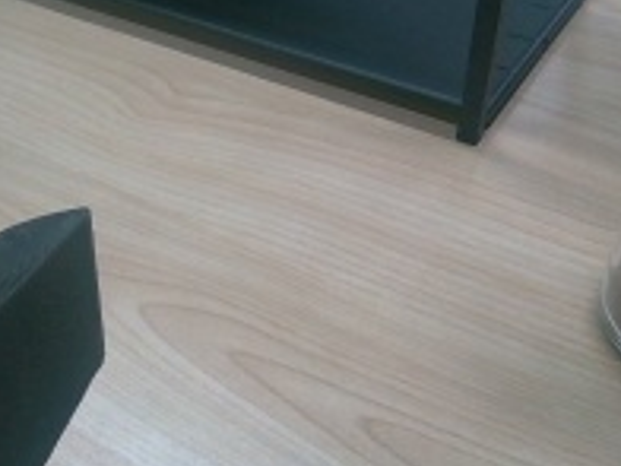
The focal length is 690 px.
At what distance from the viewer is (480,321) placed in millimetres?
242

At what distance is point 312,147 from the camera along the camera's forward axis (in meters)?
0.318

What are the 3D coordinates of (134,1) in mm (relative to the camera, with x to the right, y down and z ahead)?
(-103, -136, 400)

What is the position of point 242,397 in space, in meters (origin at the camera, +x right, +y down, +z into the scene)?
(-0.021, 0.052, 0.221)

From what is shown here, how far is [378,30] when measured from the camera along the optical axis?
0.388 meters

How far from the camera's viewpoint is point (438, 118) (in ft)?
1.094

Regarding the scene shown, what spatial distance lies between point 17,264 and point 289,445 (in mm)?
149

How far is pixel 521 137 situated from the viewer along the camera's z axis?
1.066ft

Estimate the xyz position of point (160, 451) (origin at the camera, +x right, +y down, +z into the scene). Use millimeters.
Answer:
(-44, 64, 208)

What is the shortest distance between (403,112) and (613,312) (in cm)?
15.2

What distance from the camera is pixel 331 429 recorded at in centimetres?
21.3

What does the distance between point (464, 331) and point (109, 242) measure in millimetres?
139

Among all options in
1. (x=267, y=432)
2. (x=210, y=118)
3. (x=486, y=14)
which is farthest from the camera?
(x=210, y=118)

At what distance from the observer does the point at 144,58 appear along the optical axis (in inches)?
14.93

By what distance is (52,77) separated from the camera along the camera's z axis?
36.7 cm

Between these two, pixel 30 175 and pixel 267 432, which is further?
pixel 30 175

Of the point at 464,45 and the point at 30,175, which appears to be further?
the point at 464,45

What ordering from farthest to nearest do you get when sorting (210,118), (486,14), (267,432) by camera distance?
(210,118)
(486,14)
(267,432)

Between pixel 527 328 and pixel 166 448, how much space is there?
126mm

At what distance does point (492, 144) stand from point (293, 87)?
0.350 ft

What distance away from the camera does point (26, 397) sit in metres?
0.076

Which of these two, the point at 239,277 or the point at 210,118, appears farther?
the point at 210,118
